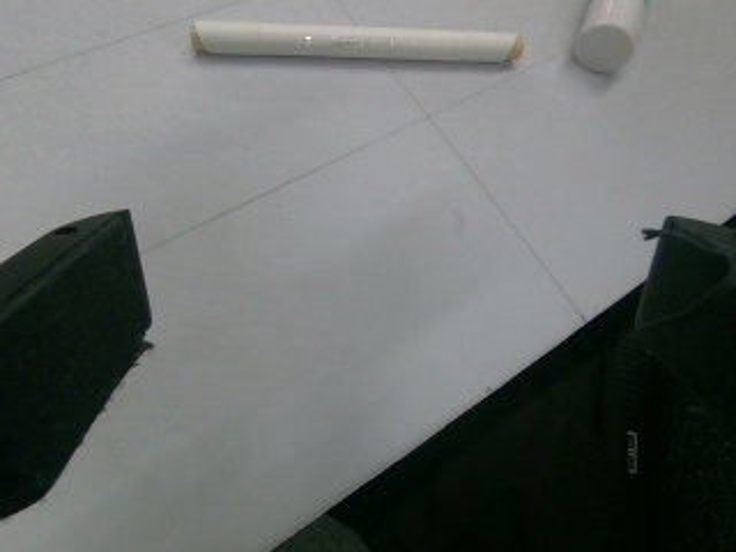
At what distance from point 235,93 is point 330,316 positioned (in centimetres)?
10.3

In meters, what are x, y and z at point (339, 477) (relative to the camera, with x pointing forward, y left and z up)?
(0.159, 0.009, -0.064)

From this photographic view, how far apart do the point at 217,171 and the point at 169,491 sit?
11.3 cm

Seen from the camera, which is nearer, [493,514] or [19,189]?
[19,189]

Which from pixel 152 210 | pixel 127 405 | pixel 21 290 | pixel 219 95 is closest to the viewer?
pixel 21 290

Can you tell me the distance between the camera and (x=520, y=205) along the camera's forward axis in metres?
0.208

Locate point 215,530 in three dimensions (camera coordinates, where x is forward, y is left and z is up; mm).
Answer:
(147, 46, -76)

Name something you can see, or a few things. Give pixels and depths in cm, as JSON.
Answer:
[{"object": "white stick", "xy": [355, 42], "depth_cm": 21.8}]

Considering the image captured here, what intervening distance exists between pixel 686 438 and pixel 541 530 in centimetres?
7.6

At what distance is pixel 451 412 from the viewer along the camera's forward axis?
0.567 ft

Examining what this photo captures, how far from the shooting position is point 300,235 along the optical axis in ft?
0.614

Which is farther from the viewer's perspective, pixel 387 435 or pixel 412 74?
pixel 412 74

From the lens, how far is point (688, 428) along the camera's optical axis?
22.2cm

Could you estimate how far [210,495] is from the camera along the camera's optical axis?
15.0 cm

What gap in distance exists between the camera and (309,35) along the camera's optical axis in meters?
0.213

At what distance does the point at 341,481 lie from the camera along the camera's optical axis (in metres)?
0.159

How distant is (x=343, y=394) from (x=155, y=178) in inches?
4.19

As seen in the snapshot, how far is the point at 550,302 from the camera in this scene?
194 mm
